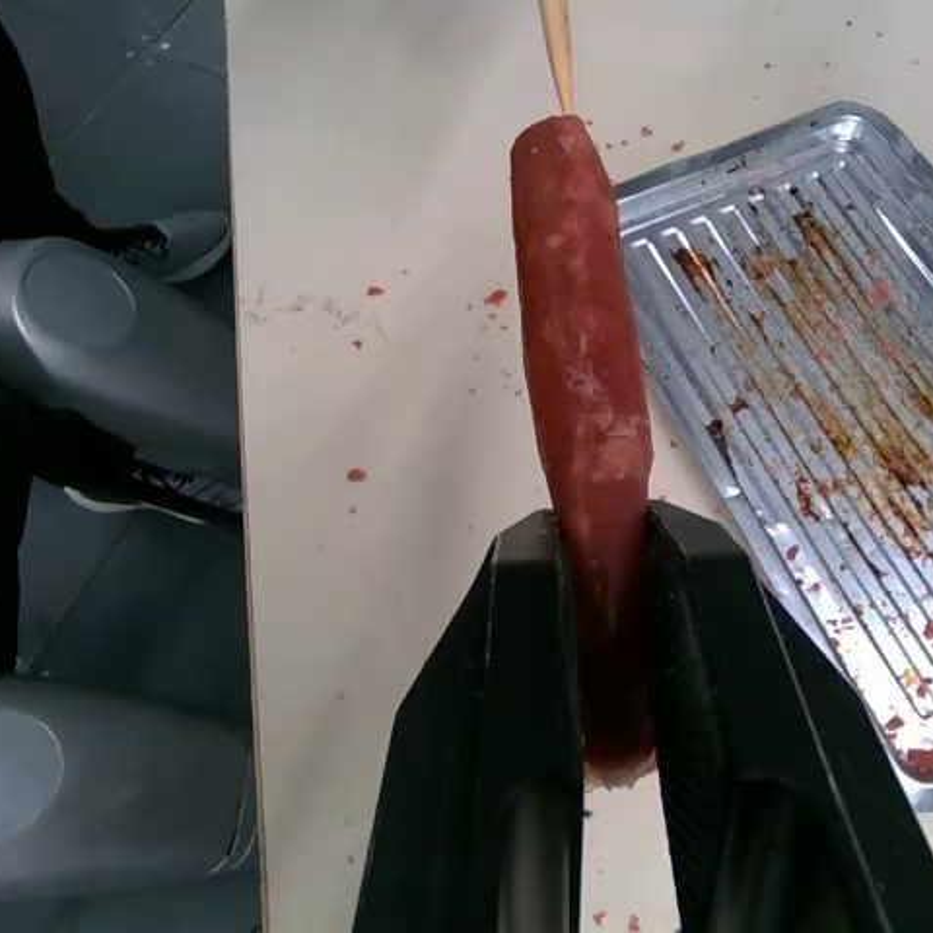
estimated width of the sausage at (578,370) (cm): 1.3
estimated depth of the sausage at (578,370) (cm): 9.3
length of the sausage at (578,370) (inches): 3.4
